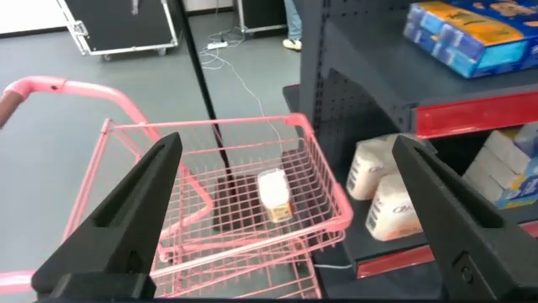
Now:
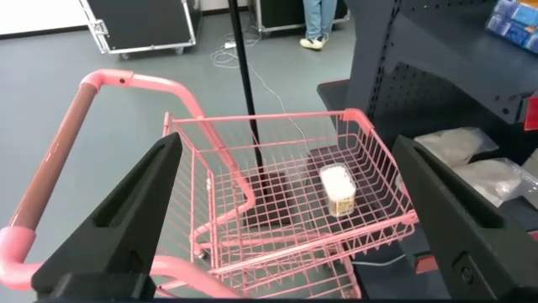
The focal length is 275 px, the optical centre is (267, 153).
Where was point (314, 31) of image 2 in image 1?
[296, 32]
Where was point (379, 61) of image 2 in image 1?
[317, 67]
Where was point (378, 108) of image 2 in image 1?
[324, 113]
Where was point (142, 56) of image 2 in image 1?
[124, 57]
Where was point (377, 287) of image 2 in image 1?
[336, 289]
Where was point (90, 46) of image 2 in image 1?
[73, 47]
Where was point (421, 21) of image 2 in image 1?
[346, 27]
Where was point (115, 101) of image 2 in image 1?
[95, 103]
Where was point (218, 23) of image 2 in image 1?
[203, 23]
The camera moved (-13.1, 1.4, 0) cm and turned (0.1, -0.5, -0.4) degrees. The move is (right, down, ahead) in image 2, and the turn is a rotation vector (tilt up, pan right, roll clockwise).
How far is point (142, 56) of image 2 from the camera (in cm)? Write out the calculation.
Same point in image 1: (124, 57)
Lens distortion: small
Without the rotation = (124, 57) rotated by (-0.1, 0.5, 0.4) degrees = (128, 57)
Shift in x = 128 - 142 = -14 px
Pixels from centre = 128 - 267 = -139 px
Depth = (focal length · move right - pixels from centre · move ahead) / shift = (275 · (-13.1) - (-139) · 0) / (-14) = (-3602.5 - 0) / (-14) = -3602.5 / (-14) = 257.3 cm
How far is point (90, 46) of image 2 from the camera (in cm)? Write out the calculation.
Same point in image 1: (73, 47)
Lens distortion: small
Without the rotation = (73, 47) rotated by (-0.1, 0.5, 0.4) degrees = (77, 47)
Shift in x = 77 - 90 = -13 px
Pixels from centre = 77 - 267 = -190 px
Depth = (focal length · move right - pixels from centre · move ahead) / shift = (275 · (-13.1) - (-190) · 0) / (-13) = (-3602.5 - 0) / (-13) = -3602.5 / (-13) = 277.1 cm
